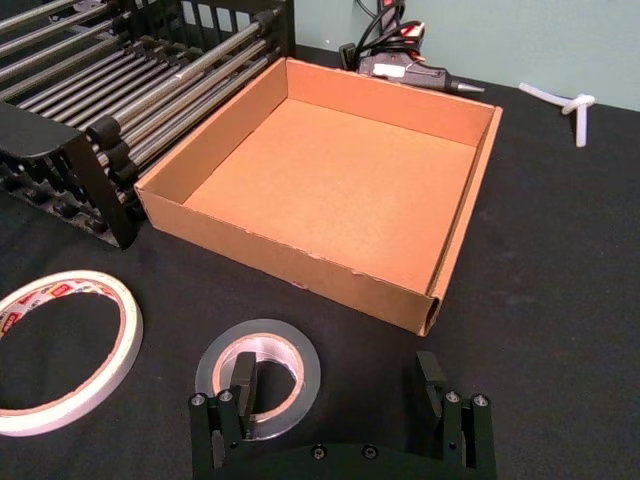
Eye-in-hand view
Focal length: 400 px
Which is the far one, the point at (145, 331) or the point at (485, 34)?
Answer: The point at (485, 34)
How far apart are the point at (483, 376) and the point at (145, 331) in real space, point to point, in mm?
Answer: Approximately 192 mm
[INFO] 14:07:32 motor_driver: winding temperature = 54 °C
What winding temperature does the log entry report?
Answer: The log entry reports a winding temperature of 54 °C.
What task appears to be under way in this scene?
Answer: Possibly picking up a tape roll
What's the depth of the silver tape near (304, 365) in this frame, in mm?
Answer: Approximately 202 mm
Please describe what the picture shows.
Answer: The picture shows a dark work surface holding an open cardboard box, two rolls of tape, a black rack with metal rods, a corded tool and a white knotted piece, with black gripper jaws at the lower edge.
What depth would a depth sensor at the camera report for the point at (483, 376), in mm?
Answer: Approximately 211 mm
